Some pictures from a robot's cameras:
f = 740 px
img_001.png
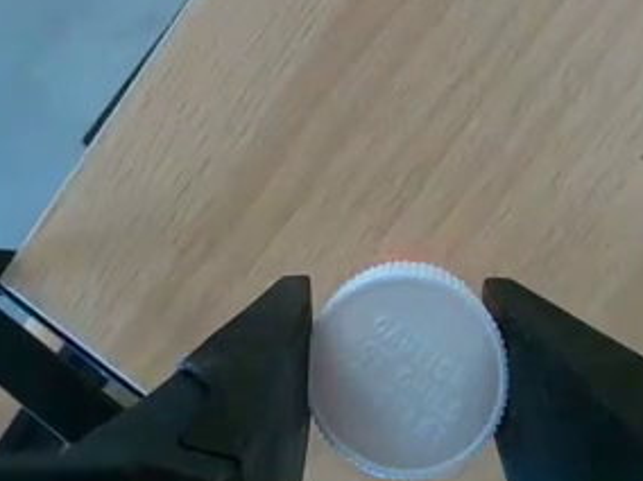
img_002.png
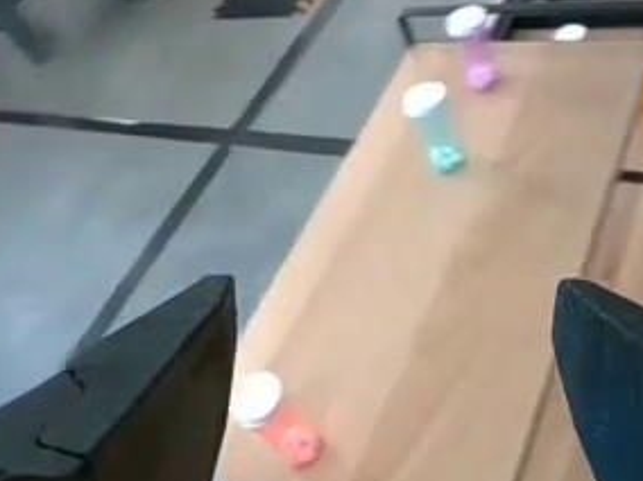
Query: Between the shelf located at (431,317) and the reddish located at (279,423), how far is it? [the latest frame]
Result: The distance is about 11.3 cm.
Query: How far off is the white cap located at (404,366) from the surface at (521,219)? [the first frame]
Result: My estimate is 7.3 cm.
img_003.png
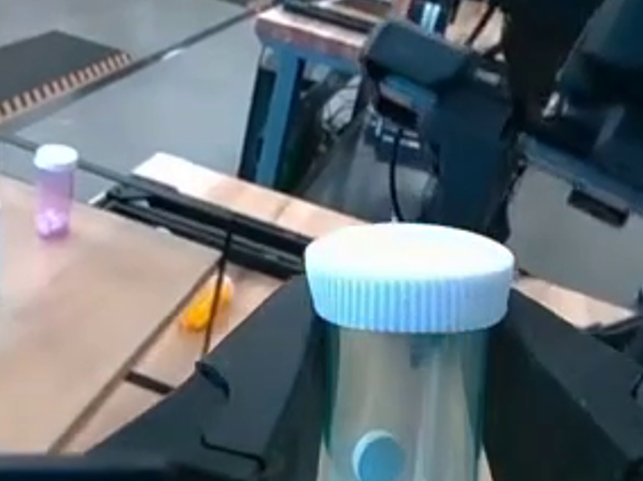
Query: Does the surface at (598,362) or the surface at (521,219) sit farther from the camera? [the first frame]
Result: The surface at (521,219), it's more distant.
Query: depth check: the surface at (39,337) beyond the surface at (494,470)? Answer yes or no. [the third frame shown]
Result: yes
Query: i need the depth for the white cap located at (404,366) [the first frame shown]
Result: The white cap located at (404,366) sits about 9.3 cm away.
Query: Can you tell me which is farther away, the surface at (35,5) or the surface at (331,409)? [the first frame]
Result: The more distant is the surface at (35,5).
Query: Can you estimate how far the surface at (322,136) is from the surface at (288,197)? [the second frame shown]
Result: Around 24.9 cm, point to point.
